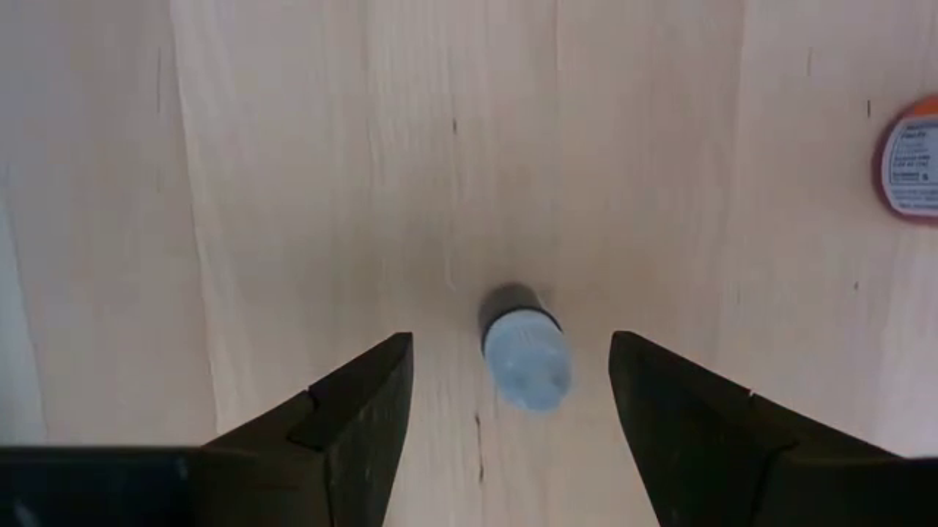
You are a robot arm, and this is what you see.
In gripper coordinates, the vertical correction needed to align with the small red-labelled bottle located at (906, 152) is 0.042 meters up.
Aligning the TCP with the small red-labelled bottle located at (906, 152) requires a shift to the right.
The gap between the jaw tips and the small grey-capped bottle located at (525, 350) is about 0.015 meters.
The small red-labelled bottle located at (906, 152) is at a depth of 0.116 meters.
